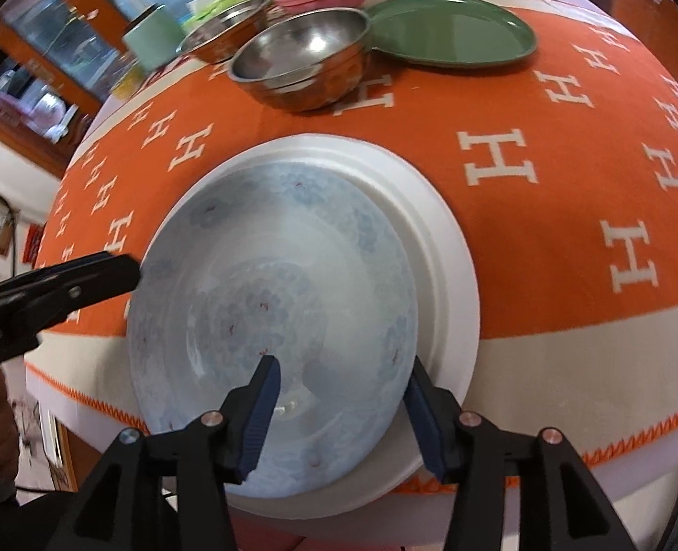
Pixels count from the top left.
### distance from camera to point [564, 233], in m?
I'd estimate 0.126m.

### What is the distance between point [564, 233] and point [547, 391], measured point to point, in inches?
Close to 3.4in.

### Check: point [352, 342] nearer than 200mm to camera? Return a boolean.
true

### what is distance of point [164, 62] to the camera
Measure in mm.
383mm or so.

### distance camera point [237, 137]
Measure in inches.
That's 8.7in.

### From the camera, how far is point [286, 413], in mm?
Point [286, 413] sits about 137mm away.

